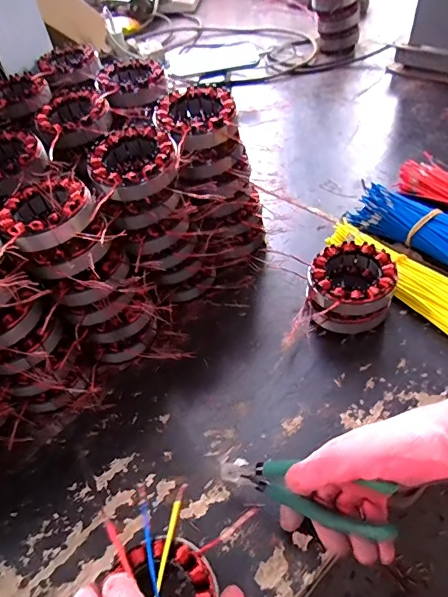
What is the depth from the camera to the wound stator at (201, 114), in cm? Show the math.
Edge pixels: (154, 118), (237, 118)
Physical span parallel to the image plane ≈ 8.7 cm
Span in pixels = 237 - 154 = 83 px
Focal length ≈ 430 px
Distance from the camera = focal length × physical span / span in pixels = 430 × 8.7 / 83 = 45.1 cm
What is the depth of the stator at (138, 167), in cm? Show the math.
Edge pixels: (87, 165), (177, 165)
Physical span parallel to the image plane ≈ 8.9 cm
Span in pixels = 177 - 87 = 90 px
Distance from the camera = focal length × physical span / span in pixels = 430 × 8.9 / 90 = 42.5 cm
